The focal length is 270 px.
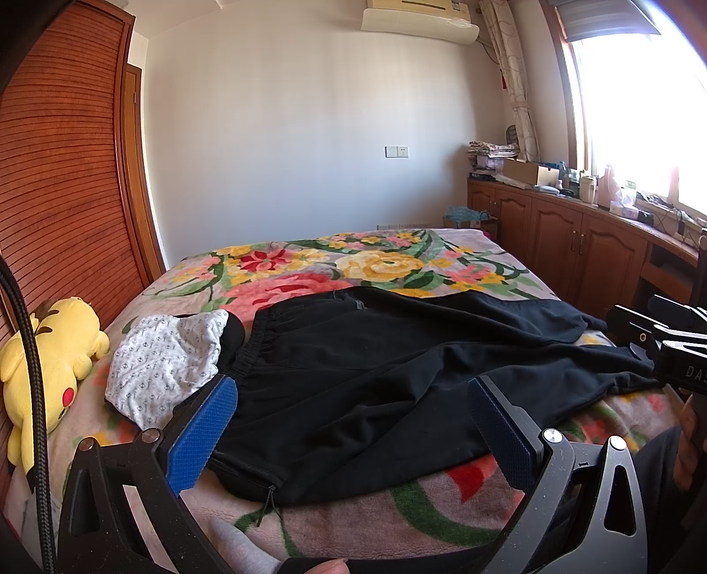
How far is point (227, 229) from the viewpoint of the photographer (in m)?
1.92

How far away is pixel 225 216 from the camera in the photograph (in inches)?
73.76

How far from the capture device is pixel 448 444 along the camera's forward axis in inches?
11.30

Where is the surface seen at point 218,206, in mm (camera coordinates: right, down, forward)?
(-1059, -743, 1833)

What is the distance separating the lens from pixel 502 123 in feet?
5.58

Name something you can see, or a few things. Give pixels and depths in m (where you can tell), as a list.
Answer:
- floral bed [389,265]
- yellow plush toy [53,349]
- black pants [398,375]: 0.357 m

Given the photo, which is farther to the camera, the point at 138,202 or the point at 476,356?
the point at 138,202

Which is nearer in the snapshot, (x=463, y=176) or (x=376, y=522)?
(x=376, y=522)

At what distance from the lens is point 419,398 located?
0.34 meters

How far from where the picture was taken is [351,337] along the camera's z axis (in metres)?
0.50

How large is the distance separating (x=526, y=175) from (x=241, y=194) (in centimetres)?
193.6

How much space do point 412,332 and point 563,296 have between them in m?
1.17

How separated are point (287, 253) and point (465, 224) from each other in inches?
46.24

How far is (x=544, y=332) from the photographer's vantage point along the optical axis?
1.505 feet

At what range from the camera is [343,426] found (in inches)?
12.33

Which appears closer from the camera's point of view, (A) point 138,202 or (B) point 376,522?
(B) point 376,522

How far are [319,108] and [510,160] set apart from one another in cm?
133.9

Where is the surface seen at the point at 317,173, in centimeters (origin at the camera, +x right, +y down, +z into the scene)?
(-28.0, -93.9, 181.3)
